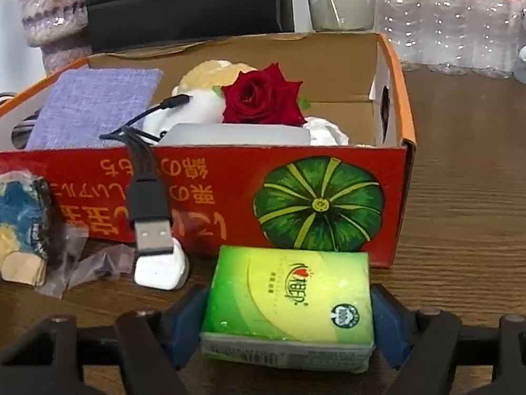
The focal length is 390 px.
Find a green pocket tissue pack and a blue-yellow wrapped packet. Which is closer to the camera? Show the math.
Green pocket tissue pack: at (286, 305), depth ≈ 13.3 cm
Blue-yellow wrapped packet: at (18, 231), depth ≈ 19.6 cm
Comparison: 13.3 < 19.6
Closer: green pocket tissue pack
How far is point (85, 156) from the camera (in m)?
0.18
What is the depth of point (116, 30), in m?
0.44
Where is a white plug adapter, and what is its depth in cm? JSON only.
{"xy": [160, 268], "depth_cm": 19.3}
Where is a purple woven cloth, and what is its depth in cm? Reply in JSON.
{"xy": [97, 107], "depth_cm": 27.8}
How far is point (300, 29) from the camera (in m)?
0.50
